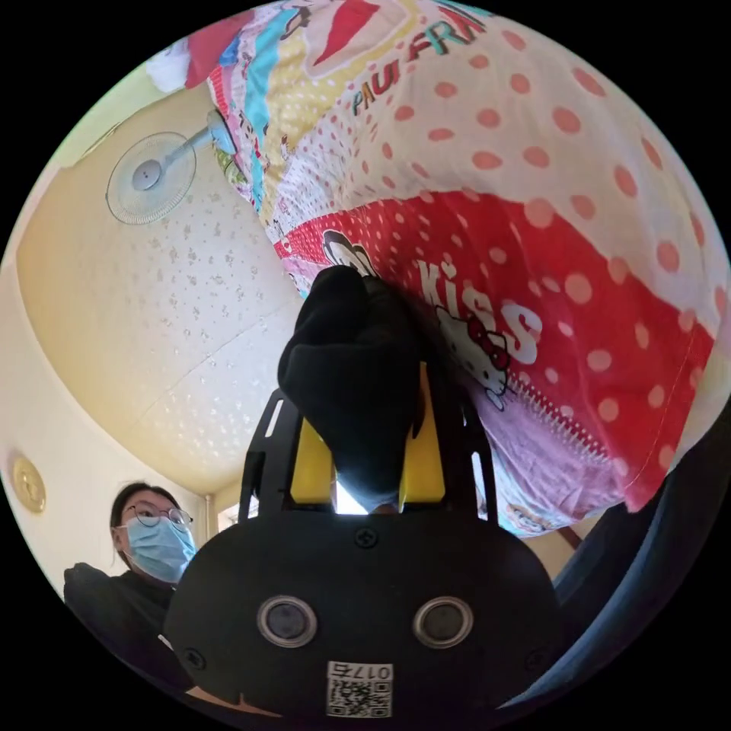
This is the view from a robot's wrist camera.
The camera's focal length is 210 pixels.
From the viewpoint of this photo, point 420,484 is 62 mm away.
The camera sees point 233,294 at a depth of 1080 mm.
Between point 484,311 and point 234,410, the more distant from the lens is point 234,410.
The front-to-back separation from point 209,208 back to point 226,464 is 976 mm.
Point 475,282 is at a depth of 82 mm.
